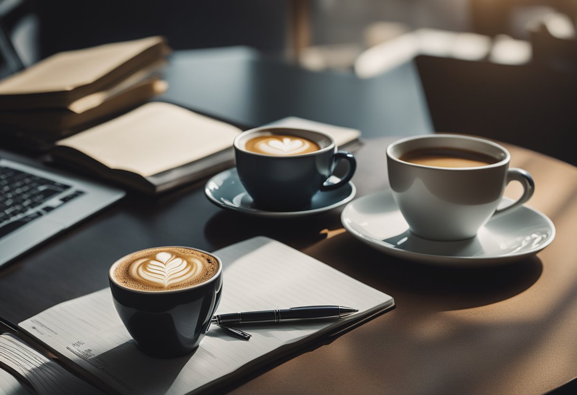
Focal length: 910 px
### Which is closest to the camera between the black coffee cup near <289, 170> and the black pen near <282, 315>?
the black pen

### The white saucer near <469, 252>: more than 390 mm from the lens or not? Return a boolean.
true

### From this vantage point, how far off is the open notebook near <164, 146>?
approximately 88.3 cm

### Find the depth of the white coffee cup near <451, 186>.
approximately 67.2 cm

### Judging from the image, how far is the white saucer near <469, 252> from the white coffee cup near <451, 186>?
approximately 5.2 cm

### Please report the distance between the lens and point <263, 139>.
approximately 78.4 cm

